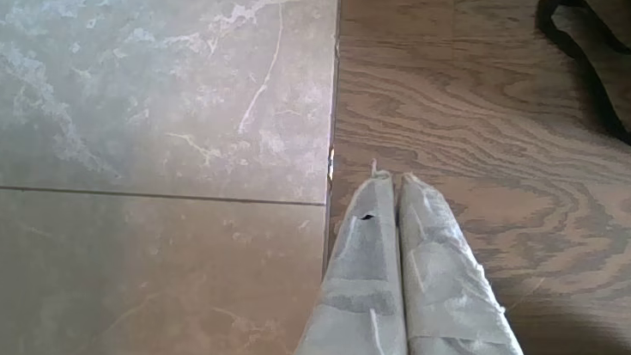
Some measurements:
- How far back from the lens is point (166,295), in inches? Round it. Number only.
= 24
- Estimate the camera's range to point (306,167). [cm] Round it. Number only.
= 62
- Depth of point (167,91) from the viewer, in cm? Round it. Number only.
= 64
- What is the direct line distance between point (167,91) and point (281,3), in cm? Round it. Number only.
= 16
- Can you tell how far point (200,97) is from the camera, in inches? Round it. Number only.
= 25
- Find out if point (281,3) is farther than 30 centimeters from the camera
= Yes.
